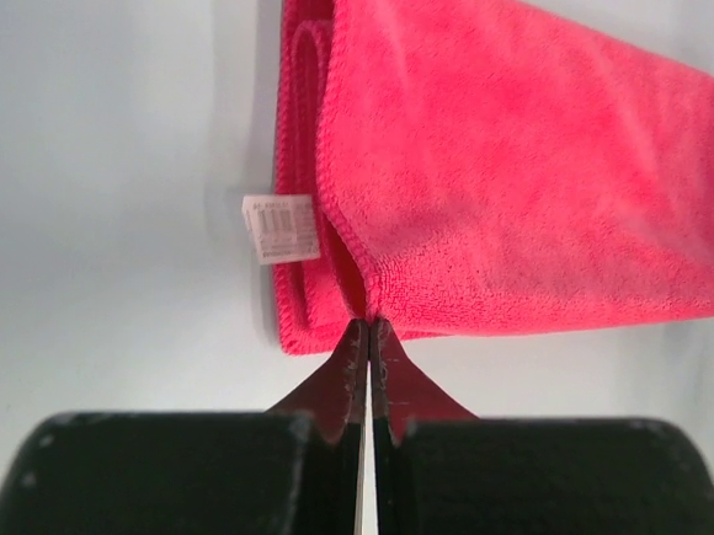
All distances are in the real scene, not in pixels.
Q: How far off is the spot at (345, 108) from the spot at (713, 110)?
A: Roughly 9.9 inches.
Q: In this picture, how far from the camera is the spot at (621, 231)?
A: Roughly 9.2 inches.
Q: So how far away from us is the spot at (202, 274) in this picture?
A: Roughly 7.1 inches.
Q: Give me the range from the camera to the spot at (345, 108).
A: Roughly 6.5 inches.
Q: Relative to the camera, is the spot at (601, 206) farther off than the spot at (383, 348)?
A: Yes.
